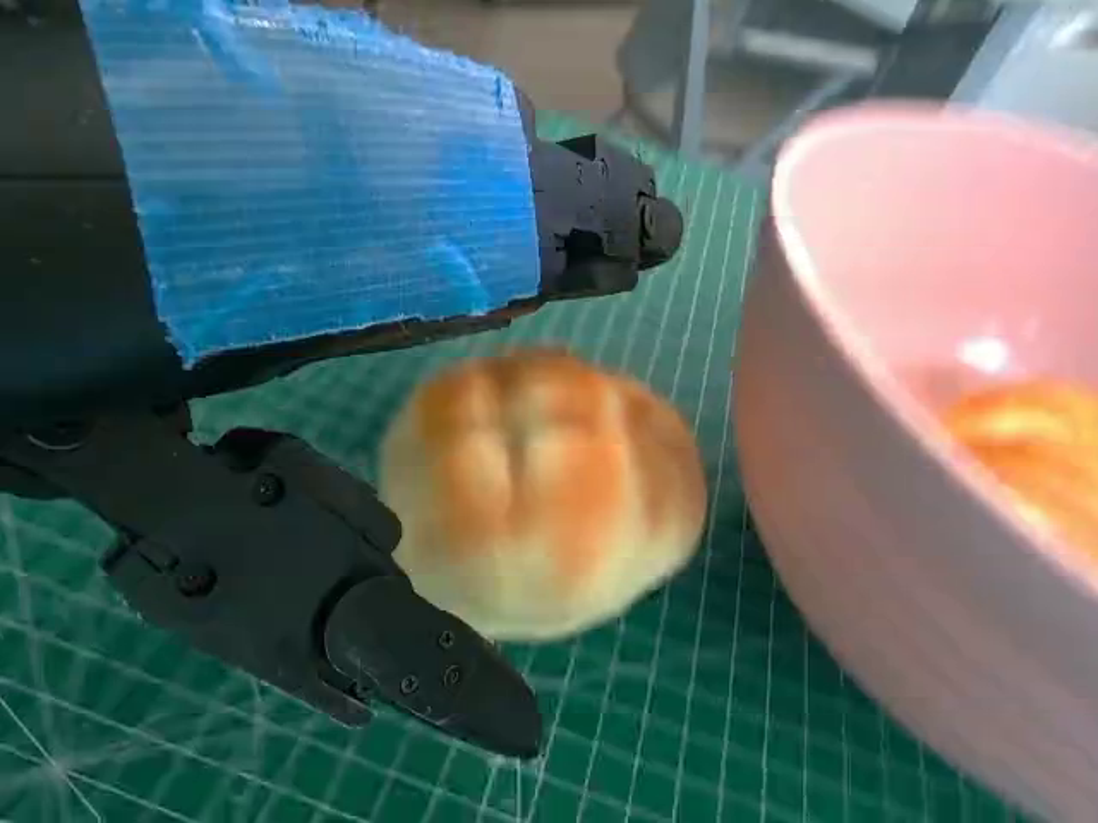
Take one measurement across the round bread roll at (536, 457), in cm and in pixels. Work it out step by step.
Physical size ≈ 6.7 cm
Edge pixels: (510, 348), (578, 632)
Apparent size = √((578 − 510)² + (632 − 348)²) = 292 px
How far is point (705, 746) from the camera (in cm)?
14.9
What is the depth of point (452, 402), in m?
0.148
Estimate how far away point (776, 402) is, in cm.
12.2
